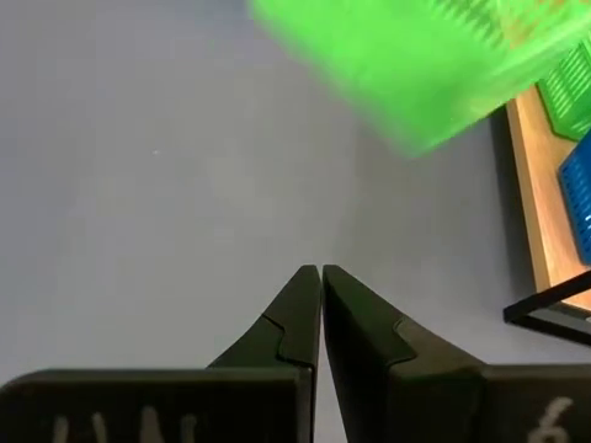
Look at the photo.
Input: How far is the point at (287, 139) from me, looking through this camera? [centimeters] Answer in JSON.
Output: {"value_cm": 32.3}
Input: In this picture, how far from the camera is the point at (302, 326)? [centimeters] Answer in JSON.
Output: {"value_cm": 7.2}
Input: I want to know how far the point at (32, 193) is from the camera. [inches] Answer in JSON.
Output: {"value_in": 9.7}
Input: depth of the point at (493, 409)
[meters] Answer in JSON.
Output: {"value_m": 0.037}
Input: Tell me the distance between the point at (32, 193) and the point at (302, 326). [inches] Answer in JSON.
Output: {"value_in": 9.5}
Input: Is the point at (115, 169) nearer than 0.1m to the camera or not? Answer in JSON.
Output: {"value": false}
